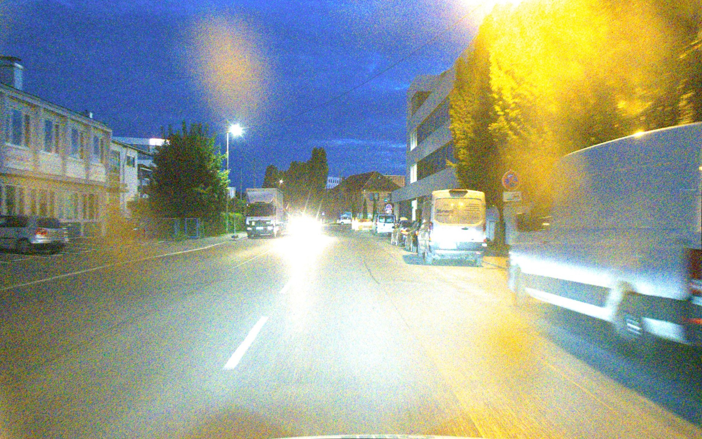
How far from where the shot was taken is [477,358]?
6.49 m

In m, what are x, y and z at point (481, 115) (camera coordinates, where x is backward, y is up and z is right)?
(-27.85, 4.53, 5.88)

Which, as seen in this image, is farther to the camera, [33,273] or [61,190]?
[61,190]

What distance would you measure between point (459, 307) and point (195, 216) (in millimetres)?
38521

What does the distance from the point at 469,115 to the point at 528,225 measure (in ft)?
61.8

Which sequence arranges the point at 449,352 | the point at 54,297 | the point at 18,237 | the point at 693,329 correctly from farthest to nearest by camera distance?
the point at 18,237, the point at 54,297, the point at 449,352, the point at 693,329

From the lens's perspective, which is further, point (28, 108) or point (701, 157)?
point (28, 108)

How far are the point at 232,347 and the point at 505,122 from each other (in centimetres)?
1764

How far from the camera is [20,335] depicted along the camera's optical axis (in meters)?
8.02

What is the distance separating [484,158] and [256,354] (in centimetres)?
2440

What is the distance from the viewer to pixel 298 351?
6.85m

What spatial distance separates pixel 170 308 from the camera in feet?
32.8

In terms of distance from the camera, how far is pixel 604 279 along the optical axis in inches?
293

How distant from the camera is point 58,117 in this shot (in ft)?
103

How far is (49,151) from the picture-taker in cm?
3444

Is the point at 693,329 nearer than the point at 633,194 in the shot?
Yes

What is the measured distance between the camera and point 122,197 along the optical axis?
59758mm

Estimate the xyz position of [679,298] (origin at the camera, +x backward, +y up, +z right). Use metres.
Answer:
(-6.02, -0.80, 3.29)

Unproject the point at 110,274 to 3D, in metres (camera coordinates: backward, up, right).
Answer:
(-16.39, -1.56, -6.83)

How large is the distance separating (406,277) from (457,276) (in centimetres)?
166

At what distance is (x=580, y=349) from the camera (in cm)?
710

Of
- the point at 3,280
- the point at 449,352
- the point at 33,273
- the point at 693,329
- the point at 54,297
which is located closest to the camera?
the point at 693,329

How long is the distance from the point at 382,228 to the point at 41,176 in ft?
96.3
